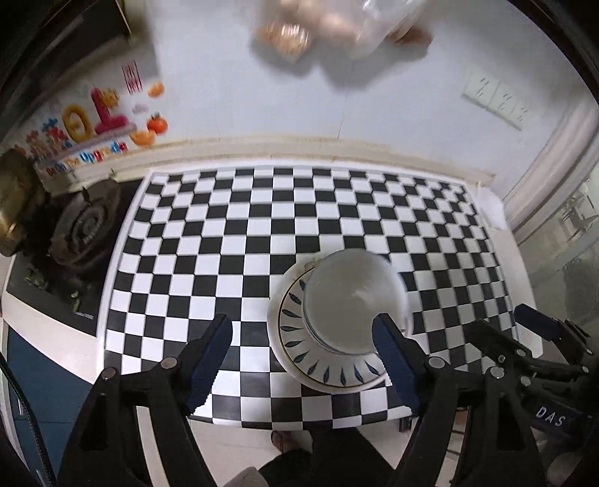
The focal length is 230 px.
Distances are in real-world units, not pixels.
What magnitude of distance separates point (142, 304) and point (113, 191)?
284 mm

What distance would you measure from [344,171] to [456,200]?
0.311 metres

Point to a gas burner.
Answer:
[82,232]

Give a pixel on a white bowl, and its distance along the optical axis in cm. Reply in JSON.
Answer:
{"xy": [352, 295], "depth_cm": 24.0}

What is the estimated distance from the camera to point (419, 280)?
1.221 ft

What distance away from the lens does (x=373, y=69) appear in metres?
0.319

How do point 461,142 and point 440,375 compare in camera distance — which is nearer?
point 440,375

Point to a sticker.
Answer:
[93, 120]

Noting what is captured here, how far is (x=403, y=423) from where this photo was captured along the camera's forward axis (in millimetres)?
804

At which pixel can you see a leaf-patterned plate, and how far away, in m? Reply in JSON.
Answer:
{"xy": [318, 359], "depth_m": 0.281}

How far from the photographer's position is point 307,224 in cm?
41.4

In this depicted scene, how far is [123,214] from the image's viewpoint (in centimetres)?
38.9

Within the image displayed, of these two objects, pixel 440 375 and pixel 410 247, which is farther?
pixel 410 247

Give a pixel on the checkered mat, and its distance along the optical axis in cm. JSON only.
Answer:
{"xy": [261, 224], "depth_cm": 40.8}

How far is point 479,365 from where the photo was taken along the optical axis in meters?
0.292

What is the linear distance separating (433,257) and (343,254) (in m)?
0.267

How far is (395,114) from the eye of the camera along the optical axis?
0.409m

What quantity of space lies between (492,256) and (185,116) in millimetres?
793

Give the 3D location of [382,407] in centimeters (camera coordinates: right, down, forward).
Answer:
(12.0, 22.5, 26.7)

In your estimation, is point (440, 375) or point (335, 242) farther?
point (335, 242)

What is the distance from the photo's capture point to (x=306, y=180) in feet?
1.546

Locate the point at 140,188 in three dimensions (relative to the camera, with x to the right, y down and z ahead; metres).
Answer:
(-0.375, -0.153, 0.426)
